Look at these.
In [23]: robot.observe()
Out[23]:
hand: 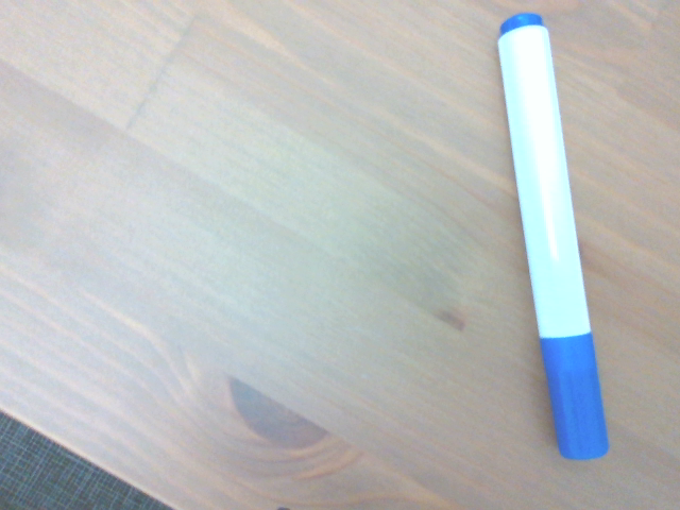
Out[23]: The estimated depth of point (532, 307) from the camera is 20.2 centimetres.
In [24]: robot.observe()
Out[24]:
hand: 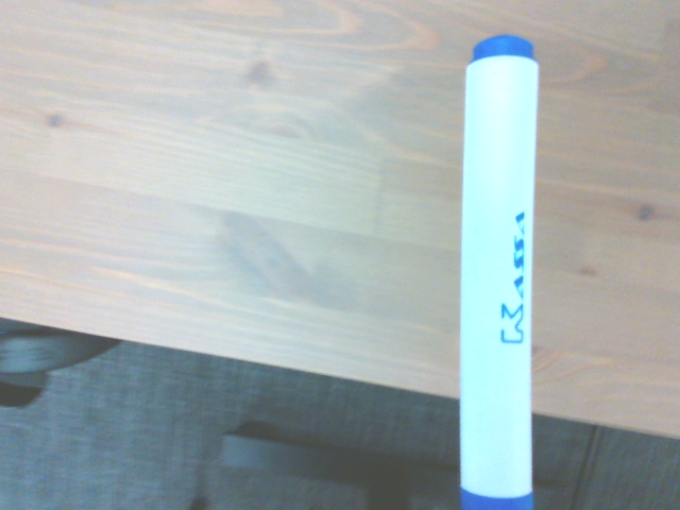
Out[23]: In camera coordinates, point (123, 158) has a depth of 19.5 centimetres.
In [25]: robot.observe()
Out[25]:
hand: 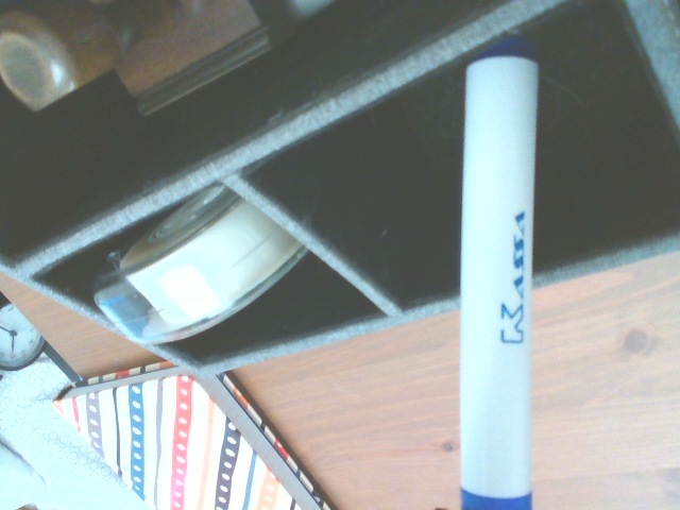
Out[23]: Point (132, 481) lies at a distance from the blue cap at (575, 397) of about 13.0 centimetres.
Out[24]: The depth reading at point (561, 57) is 32.5 centimetres.
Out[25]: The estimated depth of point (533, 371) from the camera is 28.4 centimetres.
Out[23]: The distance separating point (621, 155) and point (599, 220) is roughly 2.2 centimetres.
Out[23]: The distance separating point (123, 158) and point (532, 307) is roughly 13.4 centimetres.
